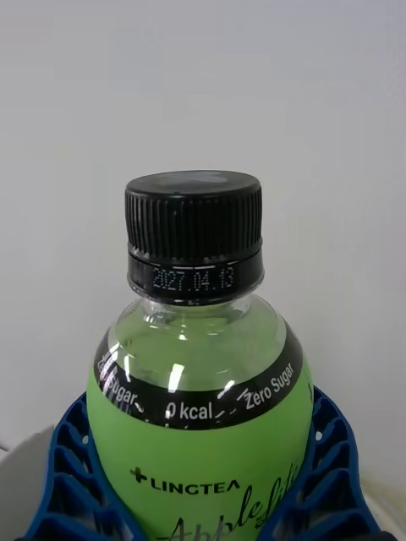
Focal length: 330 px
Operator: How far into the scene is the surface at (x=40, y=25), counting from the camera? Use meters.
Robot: approximately 0.268m
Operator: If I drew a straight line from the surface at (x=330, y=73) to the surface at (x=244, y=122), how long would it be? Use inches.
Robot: approximately 2.5in
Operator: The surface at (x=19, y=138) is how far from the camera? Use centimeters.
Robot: approximately 31.1cm
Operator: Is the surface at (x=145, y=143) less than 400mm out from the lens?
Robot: yes
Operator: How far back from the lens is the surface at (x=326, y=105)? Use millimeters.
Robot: approximately 219mm
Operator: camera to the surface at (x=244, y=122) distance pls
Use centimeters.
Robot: approximately 23.9cm
